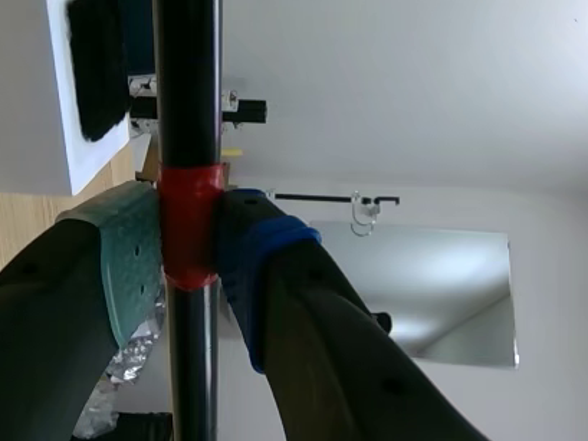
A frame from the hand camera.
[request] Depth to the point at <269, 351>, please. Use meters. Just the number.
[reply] 0.097
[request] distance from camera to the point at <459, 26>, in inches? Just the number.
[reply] 75.9
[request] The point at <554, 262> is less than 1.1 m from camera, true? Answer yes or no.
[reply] No.
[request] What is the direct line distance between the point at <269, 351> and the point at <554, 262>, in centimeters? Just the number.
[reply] 287.0
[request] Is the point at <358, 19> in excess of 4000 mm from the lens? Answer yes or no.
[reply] No.
